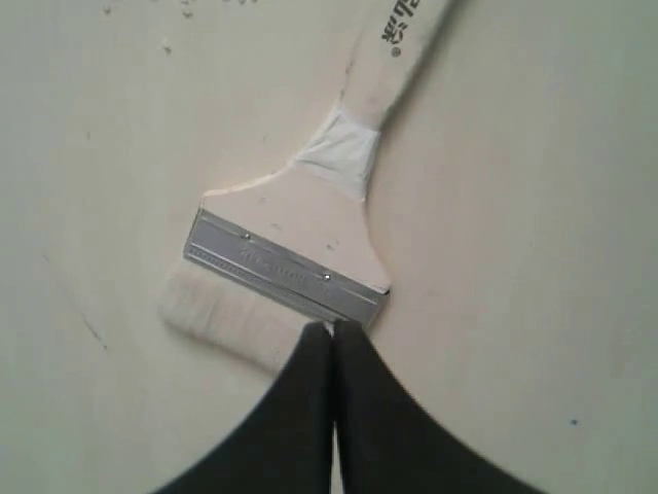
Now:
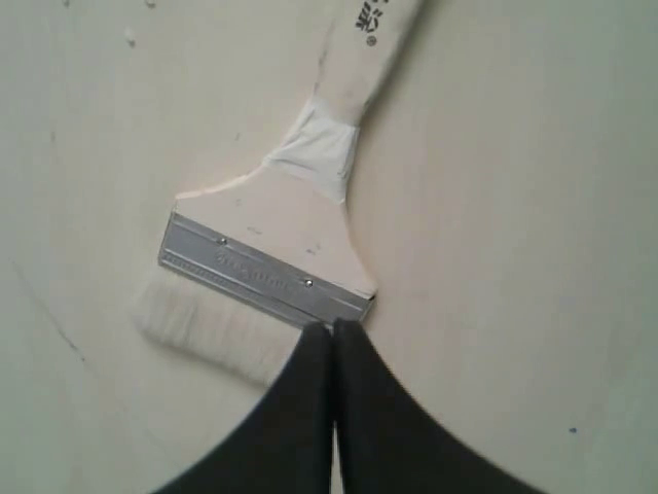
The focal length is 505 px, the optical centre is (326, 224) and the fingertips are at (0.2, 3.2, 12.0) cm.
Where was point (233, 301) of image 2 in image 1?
[255, 293]
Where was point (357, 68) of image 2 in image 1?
[381, 77]
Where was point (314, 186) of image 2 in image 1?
[335, 186]
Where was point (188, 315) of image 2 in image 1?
[210, 307]
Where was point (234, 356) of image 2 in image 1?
[253, 346]
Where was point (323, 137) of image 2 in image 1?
[346, 141]
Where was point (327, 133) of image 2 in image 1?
[350, 136]
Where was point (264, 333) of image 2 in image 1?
[283, 325]
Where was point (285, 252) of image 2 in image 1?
[305, 248]
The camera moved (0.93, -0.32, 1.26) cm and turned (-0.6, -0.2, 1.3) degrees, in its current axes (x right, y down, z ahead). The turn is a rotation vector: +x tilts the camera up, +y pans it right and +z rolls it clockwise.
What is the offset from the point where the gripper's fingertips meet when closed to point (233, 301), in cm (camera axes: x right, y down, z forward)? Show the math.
Same point in image 1: (255, 293)
Lens distortion: small
Without the rotation = (255, 293) rotated by (0.6, 0.2, -1.3) degrees = (258, 289)
Disparity in x = 258 - 233 = 25 px
Pixels from centre = 258 - 326 = -68 px
Depth = (focal length * move right - pixels from centre * move ahead) / disparity = (505 * 0.93 - (-68) * 1.26) / 25 = (469.65 - (-85.68)) / 25 = 555.33 / 25 = 22.2 cm
Right of the camera = (x - centre x) * depth / focal length = (233 - 326) * 22.2 / 505 = -4.1 cm
Down from the camera = (y - centre y) * depth / focal length = (301 - 224) * 22.2 / 505 = 3.4 cm
From the fingertips = (right, down, depth) - fingertips = (-4.1, 3.4, 22.2) - (0.2, 3.2, 12.0) = (-4.3, 0.2, 10.2) cm
Would the fingertips close on that exact spot? no
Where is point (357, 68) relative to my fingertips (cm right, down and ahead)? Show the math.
Same point in image 1: (381, 77)
Lens distortion: small
Without the rotation = (381, 77) rotated by (0.6, 0.2, -1.3) degrees = (380, 70)
Disparity in x = 380 - 357 = 23 px
Pixels from centre = 380 - 326 = 54 px
Depth = (focal length * move right - pixels from centre * move ahead) / disparity = (505 * 0.93 - 54 * 1.26) / 23 = (469.65 - 68.04) / 23 = 401.61 / 23 = 17.5 cm
Right of the camera = (x - centre x) * depth / focal length = (357 - 326) * 17.5 / 505 = 1.1 cm
Down from the camera = (y - centre y) * depth / focal length = (68 - 224) * 17.5 / 505 = -5.4 cm
From the fingertips = (right, down, depth) - fingertips = (1.1, -5.4, 17.5) - (0.2, 3.2, 12.0) = (0.9, -8.6, 5.5) cm
Would the fingertips close on that exact spot? no
